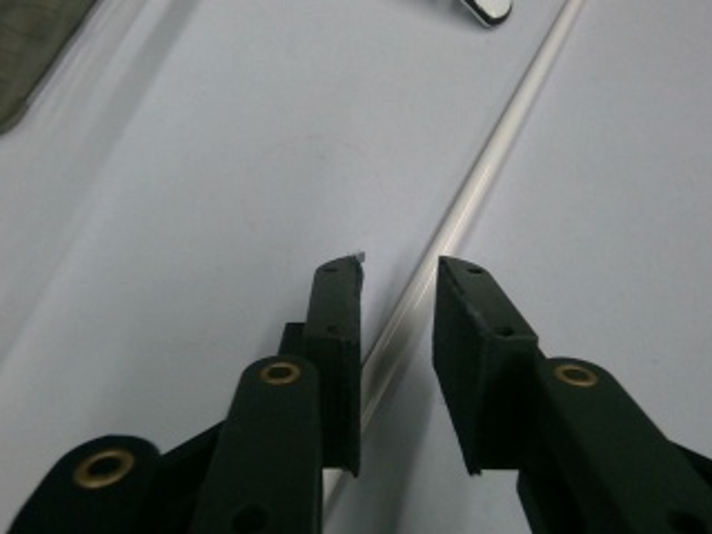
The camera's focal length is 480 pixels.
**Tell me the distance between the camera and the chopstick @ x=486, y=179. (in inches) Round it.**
About 6 inches from the camera.

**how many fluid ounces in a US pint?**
16 fl oz

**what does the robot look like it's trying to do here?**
It looks like it's lining up to grasp a thin white rod.

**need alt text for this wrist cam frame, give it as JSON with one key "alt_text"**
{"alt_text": "Two dark gripper fingers over a pale surface, with a long thin white rod running diagonally between them"}

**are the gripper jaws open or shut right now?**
open

